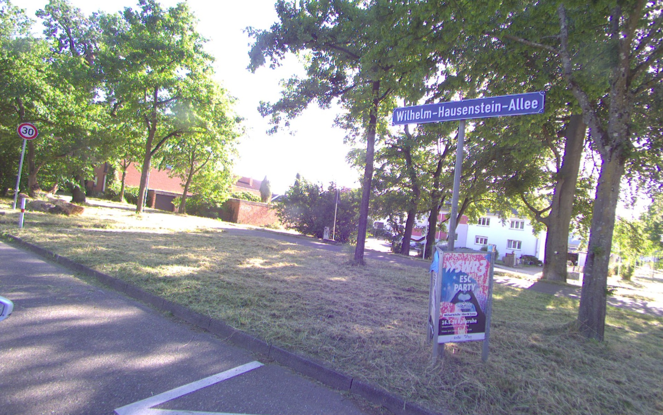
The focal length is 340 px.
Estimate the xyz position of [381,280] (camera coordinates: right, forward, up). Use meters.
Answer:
(1.14, 8.07, -1.45)

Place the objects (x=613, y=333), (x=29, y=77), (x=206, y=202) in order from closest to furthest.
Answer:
(x=613, y=333) < (x=29, y=77) < (x=206, y=202)

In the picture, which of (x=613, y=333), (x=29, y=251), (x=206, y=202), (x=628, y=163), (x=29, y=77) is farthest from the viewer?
(x=206, y=202)

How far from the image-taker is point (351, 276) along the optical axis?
8071 mm

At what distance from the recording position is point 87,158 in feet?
65.5

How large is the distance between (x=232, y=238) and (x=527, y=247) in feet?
141

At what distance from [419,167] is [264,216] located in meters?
15.6

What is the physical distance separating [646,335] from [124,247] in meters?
11.2

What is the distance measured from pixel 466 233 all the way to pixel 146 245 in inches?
1923

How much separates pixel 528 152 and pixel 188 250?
27.5 feet

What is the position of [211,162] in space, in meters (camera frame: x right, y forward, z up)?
(-10.58, 29.63, 4.56)

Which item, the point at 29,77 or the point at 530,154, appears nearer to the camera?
the point at 530,154

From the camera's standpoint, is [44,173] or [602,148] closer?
[602,148]

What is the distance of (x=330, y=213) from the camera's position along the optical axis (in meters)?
23.1

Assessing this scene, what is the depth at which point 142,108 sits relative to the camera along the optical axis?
15805 mm

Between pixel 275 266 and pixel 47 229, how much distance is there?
7976mm

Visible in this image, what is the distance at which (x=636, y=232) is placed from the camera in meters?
17.2

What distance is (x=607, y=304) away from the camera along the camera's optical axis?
15.4 ft

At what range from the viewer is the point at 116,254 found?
7.26 metres

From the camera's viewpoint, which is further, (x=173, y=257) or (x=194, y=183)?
(x=194, y=183)

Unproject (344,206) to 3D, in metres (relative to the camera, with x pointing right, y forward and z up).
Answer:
(0.78, 23.12, 0.68)

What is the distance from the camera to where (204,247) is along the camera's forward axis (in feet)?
32.7

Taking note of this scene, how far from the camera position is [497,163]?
20.8m
